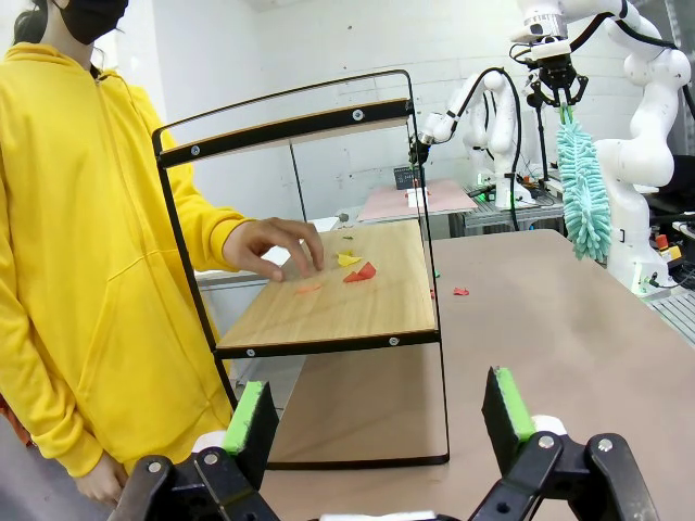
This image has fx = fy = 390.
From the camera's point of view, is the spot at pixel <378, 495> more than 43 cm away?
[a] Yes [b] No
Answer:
[b]
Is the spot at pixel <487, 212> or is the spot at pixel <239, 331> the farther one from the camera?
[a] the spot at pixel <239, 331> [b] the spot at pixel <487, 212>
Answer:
[b]
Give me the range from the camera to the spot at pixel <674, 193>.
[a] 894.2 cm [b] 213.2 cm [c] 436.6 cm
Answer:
[b]
